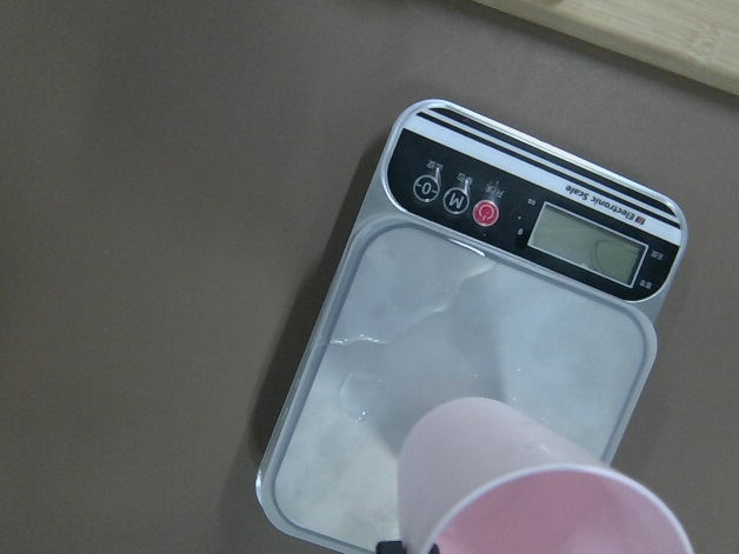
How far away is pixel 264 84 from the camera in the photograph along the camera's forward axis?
25.3cm

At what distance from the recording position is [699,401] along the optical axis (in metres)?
0.286

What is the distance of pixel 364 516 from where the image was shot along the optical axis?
236 millimetres

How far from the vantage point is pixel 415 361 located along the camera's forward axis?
0.232 metres

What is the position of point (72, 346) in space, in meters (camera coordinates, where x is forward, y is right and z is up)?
(0.258, -0.140, -0.033)

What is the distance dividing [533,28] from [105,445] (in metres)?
0.286

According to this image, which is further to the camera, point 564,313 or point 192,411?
point 192,411

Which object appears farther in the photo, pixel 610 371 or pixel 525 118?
pixel 525 118

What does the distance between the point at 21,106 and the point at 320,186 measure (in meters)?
0.139

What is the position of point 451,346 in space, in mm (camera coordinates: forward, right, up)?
(233, 35, -30)

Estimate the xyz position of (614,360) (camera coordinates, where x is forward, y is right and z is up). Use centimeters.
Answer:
(24.1, 10.8, -3.7)

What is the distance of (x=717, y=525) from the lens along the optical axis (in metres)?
0.294

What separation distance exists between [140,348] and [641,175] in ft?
0.848

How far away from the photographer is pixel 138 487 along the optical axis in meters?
0.266

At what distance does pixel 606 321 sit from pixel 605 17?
13.7 centimetres

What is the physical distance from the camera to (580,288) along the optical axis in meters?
0.236

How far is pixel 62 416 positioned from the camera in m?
0.260

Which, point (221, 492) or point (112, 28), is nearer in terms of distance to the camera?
point (112, 28)

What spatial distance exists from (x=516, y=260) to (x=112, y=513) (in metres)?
0.227

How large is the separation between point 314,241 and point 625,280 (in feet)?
0.480

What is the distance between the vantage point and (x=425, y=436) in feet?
0.689
